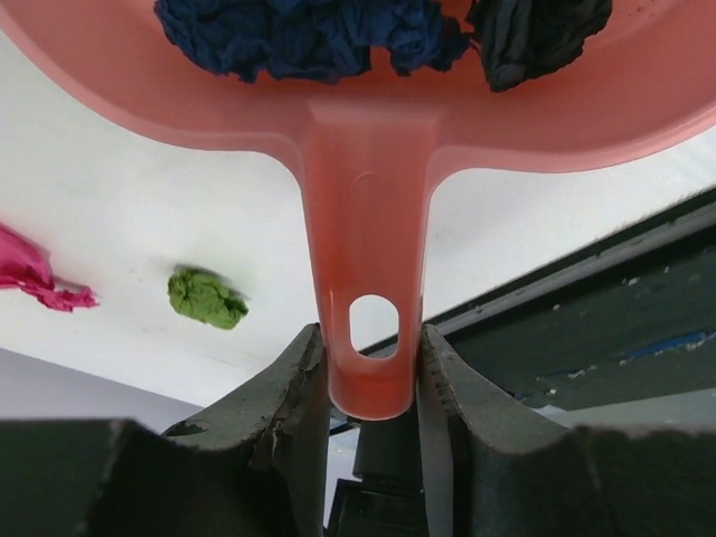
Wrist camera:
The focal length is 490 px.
> Estimate depth: the olive green scrap at [206, 298]. Tell me briefly.
25.6cm.
> What is the distance between the camera and the spot at pixel [77, 320]? Tell me briefly.
It's about 37.3cm away.
> In terms of distance to the camera, which is greater: the magenta scrap at [18, 266] or the dark blue scrap at [303, 34]? Tell me briefly.
That would be the magenta scrap.
